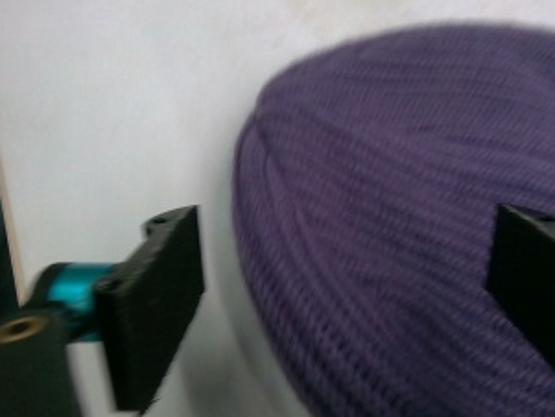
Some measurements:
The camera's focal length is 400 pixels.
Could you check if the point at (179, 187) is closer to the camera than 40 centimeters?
yes
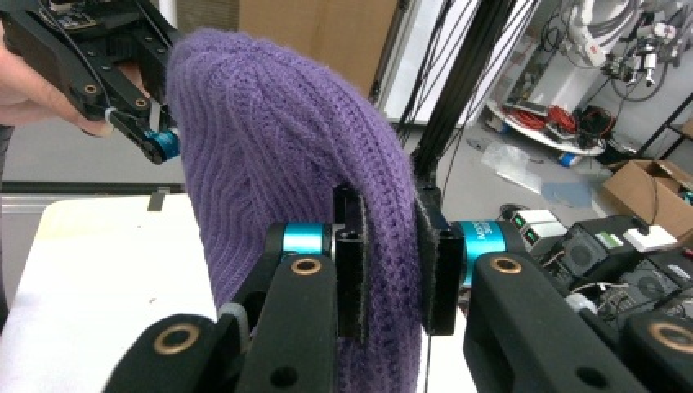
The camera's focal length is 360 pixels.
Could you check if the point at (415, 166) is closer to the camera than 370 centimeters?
yes
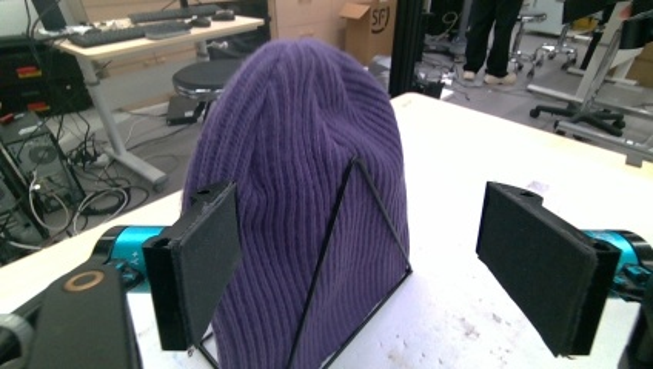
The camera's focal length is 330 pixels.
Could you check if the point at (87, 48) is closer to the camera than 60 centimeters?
no
